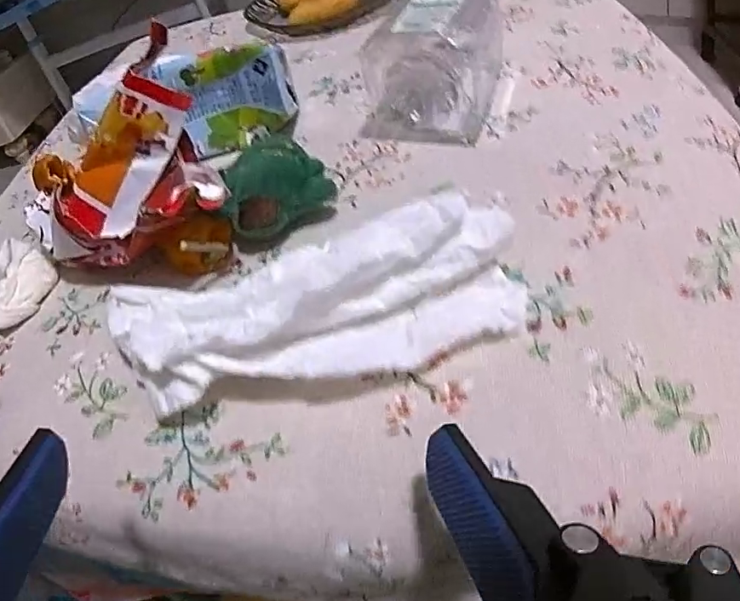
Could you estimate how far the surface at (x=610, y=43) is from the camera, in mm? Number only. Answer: 297
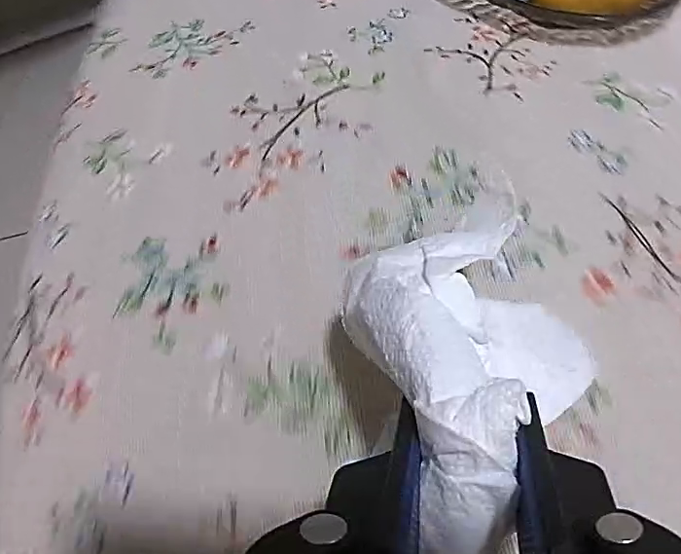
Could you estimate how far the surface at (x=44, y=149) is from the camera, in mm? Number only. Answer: 947
